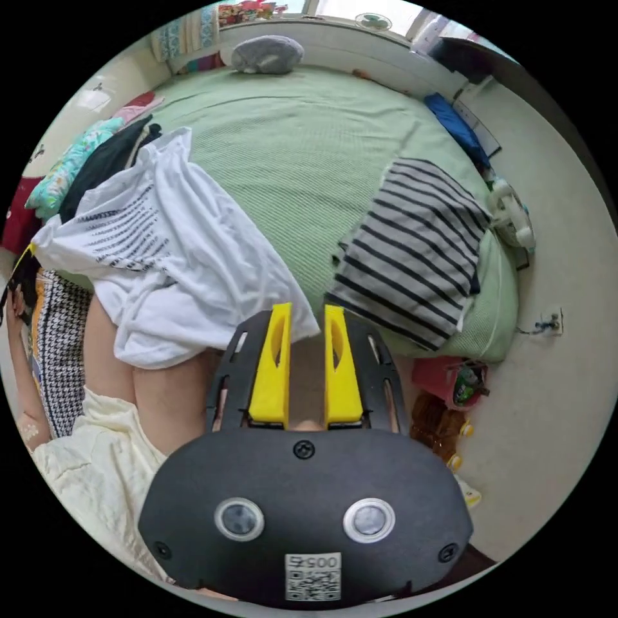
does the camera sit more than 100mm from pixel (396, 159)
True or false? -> True.
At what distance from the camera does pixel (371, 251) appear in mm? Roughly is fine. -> 270
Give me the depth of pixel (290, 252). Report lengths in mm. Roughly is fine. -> 273
